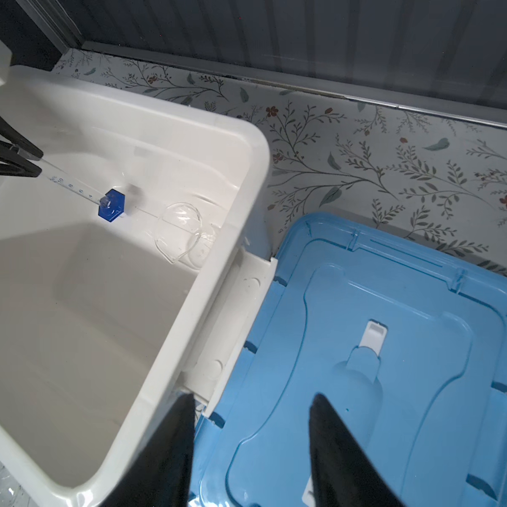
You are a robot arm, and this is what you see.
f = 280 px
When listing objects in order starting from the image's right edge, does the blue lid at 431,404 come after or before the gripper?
before
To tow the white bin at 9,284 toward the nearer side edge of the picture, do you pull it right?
no
